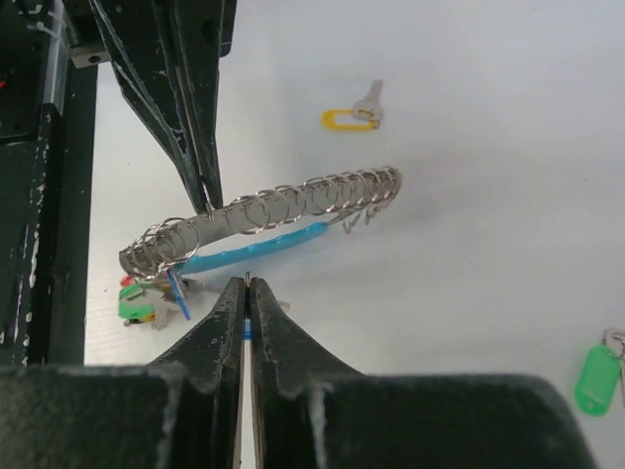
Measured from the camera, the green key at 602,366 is 282 millimeters away.
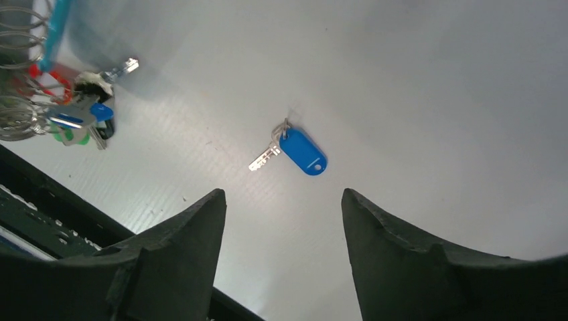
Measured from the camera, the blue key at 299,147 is 238 millimeters away.
